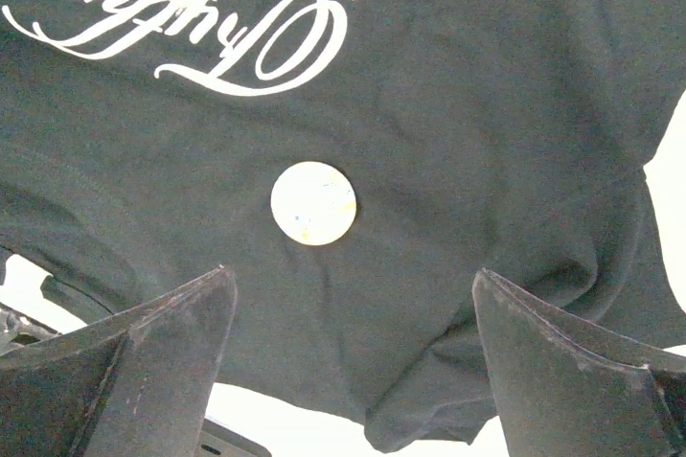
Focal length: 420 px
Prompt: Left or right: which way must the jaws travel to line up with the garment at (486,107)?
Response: right

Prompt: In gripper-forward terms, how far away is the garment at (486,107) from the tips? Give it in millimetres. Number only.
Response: 87

